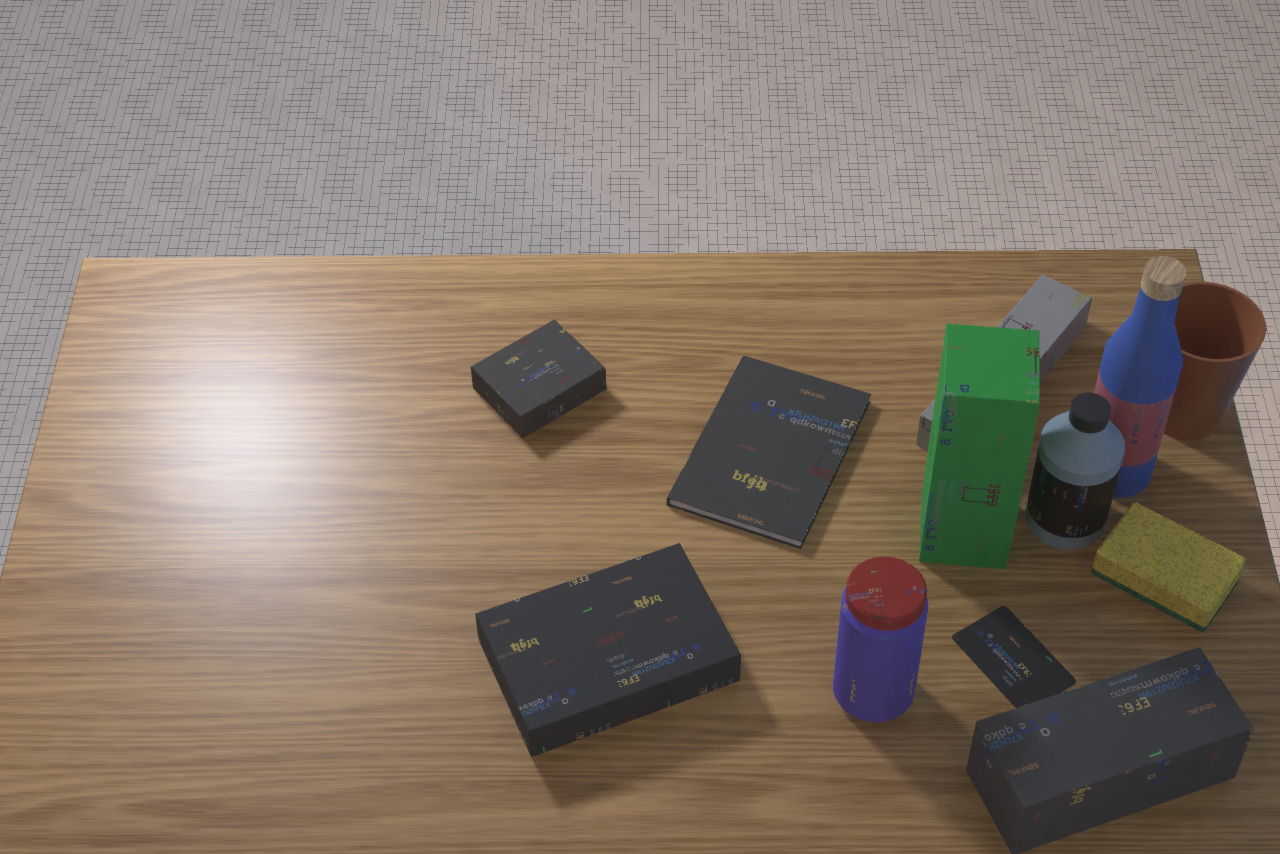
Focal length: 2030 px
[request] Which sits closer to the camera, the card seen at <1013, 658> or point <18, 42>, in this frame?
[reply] card seen at <1013, 658>
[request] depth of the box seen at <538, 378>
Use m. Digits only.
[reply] 1.71
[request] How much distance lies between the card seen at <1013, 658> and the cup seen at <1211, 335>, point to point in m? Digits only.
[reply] 0.34
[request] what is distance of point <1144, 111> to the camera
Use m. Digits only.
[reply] 3.23
